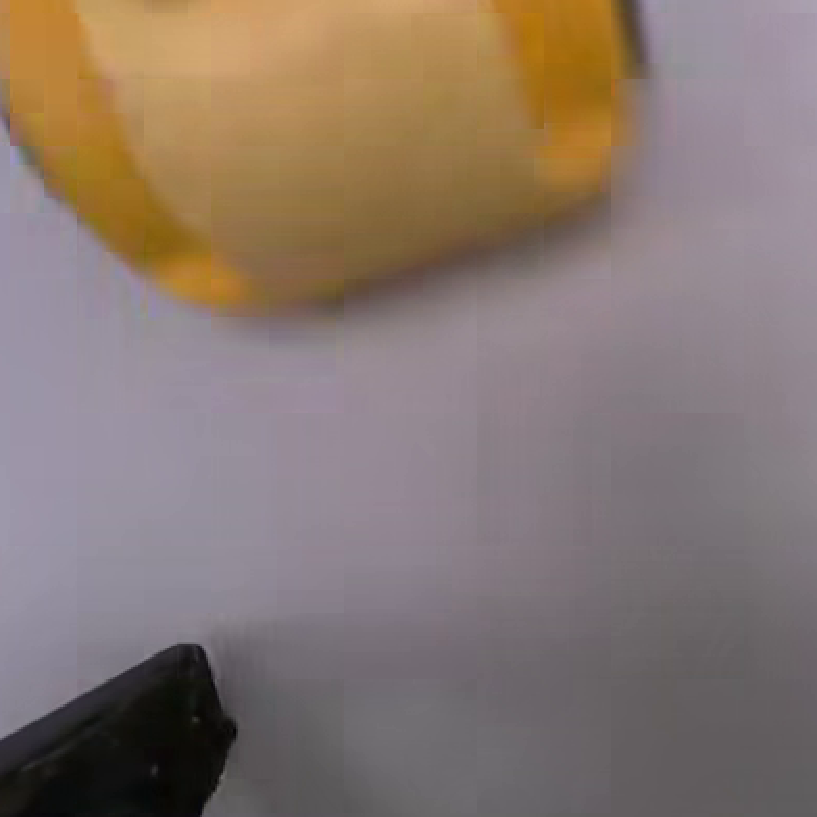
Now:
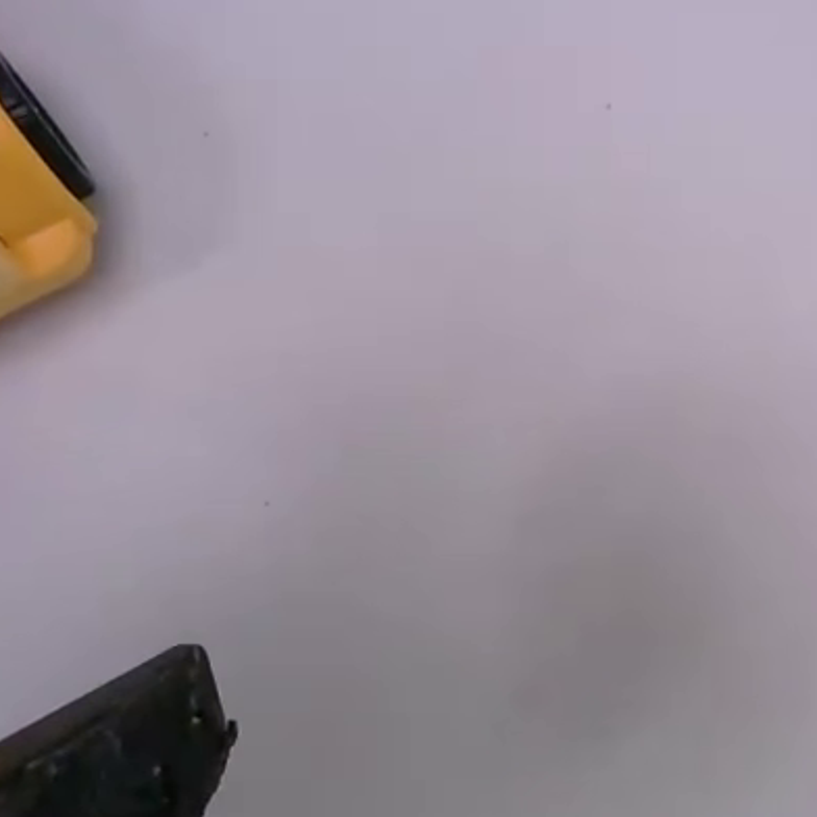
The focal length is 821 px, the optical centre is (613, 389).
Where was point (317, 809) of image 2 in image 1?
out of view
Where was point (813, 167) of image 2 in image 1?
out of view
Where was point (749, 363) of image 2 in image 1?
out of view
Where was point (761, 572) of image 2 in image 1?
out of view
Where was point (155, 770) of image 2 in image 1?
on the gripper
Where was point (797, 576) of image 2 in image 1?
out of view
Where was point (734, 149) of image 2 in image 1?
out of view
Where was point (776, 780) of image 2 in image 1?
out of view
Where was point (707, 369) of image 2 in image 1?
out of view
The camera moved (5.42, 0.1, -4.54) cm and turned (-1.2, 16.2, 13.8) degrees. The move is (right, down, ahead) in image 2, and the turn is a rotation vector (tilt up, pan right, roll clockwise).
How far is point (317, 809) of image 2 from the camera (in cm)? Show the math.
Same point in image 1: out of view, so can't triangulate
Depth ~ 14.7 cm
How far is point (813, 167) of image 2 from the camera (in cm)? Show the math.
Same point in image 1: out of view, so can't triangulate
Depth ~ 18.7 cm
